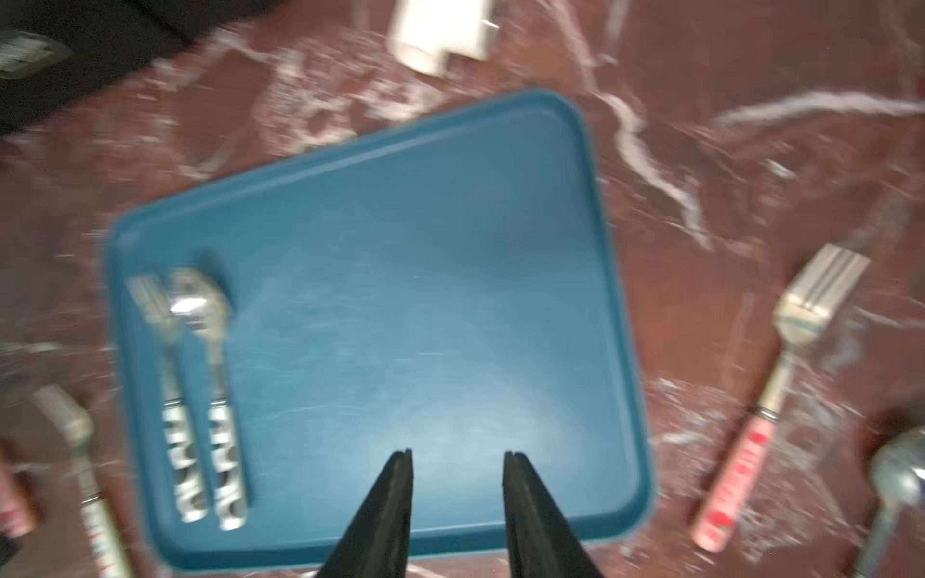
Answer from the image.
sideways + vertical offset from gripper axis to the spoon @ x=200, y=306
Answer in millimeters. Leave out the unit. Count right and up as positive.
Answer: (-187, -30)
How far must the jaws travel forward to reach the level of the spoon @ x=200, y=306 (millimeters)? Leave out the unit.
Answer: 141
